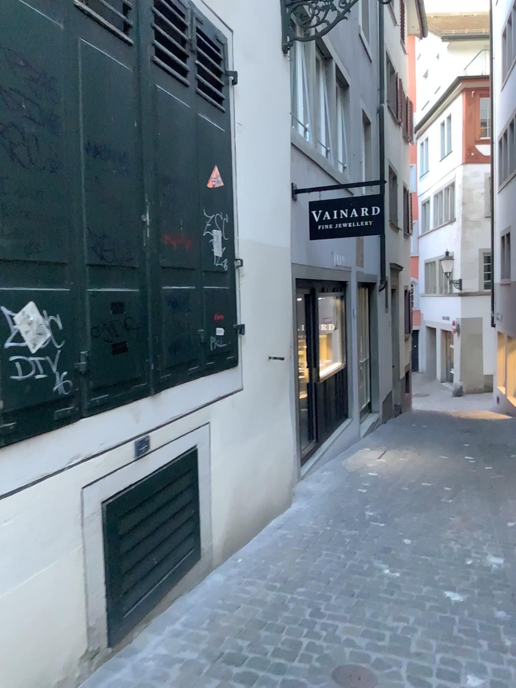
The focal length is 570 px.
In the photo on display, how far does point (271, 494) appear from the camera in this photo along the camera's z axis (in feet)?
14.4

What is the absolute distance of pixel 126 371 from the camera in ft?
8.20

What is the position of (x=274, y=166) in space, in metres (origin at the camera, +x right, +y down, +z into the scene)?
(0.13, -1.27, 4.28)

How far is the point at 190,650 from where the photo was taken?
2.47m

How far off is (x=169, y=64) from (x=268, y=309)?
1.86 metres

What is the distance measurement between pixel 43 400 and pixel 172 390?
0.97m

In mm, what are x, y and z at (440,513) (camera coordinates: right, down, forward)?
(1500, 1442, 4672)

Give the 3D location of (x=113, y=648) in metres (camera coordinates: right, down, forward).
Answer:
(-0.61, 1.32, 2.42)

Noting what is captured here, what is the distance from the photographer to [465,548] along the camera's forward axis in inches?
154

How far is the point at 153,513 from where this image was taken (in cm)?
273

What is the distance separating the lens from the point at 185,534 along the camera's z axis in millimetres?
3059

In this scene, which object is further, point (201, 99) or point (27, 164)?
point (201, 99)

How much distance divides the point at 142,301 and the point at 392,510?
3.10 metres

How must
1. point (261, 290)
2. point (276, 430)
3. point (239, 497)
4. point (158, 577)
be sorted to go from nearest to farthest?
point (158, 577) < point (239, 497) < point (261, 290) < point (276, 430)

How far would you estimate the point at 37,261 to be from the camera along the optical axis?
1938 millimetres

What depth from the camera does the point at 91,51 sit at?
2.19 meters

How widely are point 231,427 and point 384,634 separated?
146cm

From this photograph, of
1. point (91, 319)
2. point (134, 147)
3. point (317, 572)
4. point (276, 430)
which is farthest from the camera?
point (276, 430)

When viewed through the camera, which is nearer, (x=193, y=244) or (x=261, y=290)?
(x=193, y=244)

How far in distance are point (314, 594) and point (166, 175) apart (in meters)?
2.31

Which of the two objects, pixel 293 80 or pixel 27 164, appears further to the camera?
pixel 293 80

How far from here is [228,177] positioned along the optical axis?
11.7ft

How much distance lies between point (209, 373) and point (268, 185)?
5.33ft
